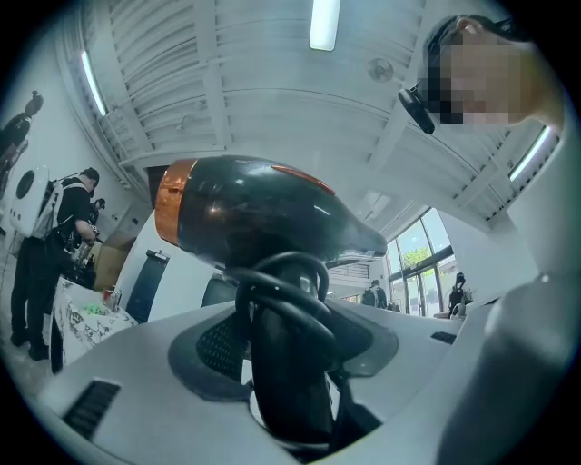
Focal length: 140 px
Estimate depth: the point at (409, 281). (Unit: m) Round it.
Looking through the camera, the point at (409, 281) is about 4.3 m away.
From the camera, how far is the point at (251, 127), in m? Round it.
From where the picture was taken, the point at (251, 127) is about 1.4 m away.
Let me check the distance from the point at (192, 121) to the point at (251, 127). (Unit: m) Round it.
The straight-line distance between the point at (192, 121) and the point at (251, 127) is 0.9 m.
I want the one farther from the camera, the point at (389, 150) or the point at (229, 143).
As for the point at (389, 150) and the point at (229, 143), the farther away is the point at (229, 143).
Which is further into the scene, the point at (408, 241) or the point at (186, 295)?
From the camera's viewpoint, the farther of the point at (408, 241) and the point at (186, 295) is the point at (408, 241).
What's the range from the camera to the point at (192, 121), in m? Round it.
The point at (192, 121) sits 1.3 m from the camera.
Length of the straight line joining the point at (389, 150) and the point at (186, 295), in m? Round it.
A straight line from the point at (389, 150) to the point at (186, 295) would be 2.2 m long.
